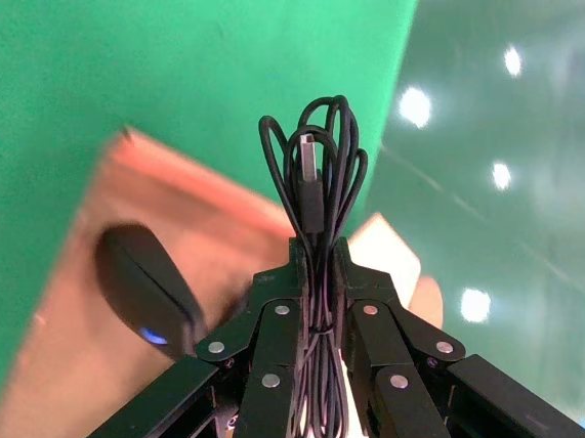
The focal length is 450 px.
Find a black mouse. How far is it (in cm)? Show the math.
Location: (143, 286)
Edge pixels: (115, 312), (179, 272)
Size in pixels = √((179 − 115)² + (312 − 272)²) = 75 px
Real size ≈ 4.8 cm
Depth = focal length × real size ÷ size in pixels = 450 × 4.8 ÷ 75 = 28.8 cm
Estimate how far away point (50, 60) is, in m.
0.274
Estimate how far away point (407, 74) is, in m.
0.505
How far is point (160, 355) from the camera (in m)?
0.311
